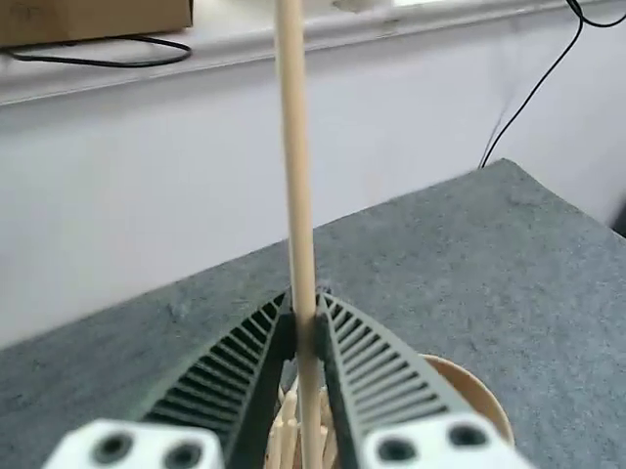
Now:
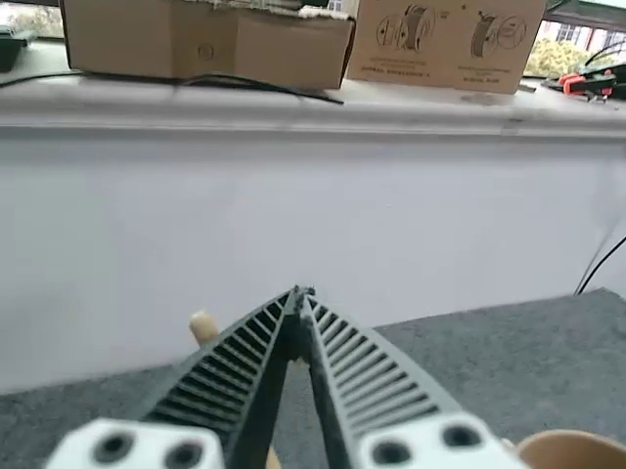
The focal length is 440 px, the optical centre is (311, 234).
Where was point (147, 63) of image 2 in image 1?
out of view
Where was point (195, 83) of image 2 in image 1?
[27, 50]
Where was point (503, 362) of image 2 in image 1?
[409, 249]
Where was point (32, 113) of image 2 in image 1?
out of view
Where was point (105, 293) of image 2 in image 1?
[11, 266]
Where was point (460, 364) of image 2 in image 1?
[371, 258]
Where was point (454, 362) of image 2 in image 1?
[366, 257]
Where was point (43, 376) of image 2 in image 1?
out of view
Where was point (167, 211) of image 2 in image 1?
[47, 179]
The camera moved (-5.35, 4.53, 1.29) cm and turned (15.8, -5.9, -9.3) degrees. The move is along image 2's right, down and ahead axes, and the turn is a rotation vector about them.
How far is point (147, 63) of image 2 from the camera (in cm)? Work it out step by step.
Same point in image 1: out of view, so can't triangulate
Depth by eye ≈ 28.7 cm
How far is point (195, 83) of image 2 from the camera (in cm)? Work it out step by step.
Same point in image 1: (27, 50)
Lens distortion: small
With the camera's turn undone = (27, 50) rotated by (-15.8, 5.9, 9.3) degrees = (126, 153)
Shift in y = 153 - 83 = 70 px
Pixels from centre = 153 - 234 = -81 px
Depth = (focal length * move down - pixels from centre * move ahead) / shift = (440 * 4.53 - (-81) * 1.29) / 70 = (1993.2 - (-104.49)) / 70 = 2097.69 / 70 = 30.0 cm
